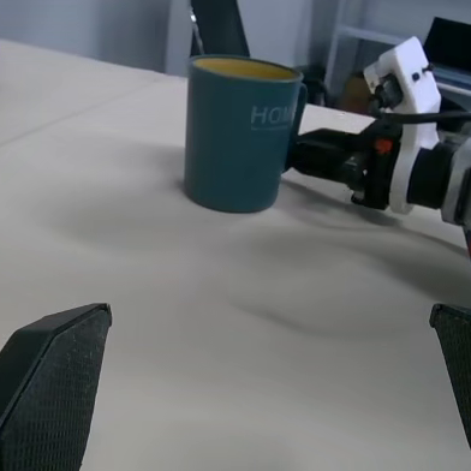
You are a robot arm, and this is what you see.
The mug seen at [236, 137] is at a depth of 31.7 centimeters.
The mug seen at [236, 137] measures 7.6 centimeters across.
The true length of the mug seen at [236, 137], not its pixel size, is 11.7 centimeters.
